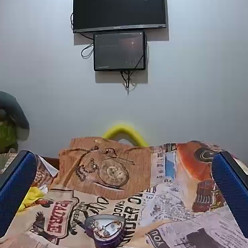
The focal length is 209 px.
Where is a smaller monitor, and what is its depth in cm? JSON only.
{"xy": [119, 52], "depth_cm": 154.4}
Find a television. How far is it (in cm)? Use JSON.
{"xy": [119, 3], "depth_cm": 150.2}
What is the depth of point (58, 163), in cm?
112.5
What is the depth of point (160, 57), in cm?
156.9
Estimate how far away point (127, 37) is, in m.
1.521
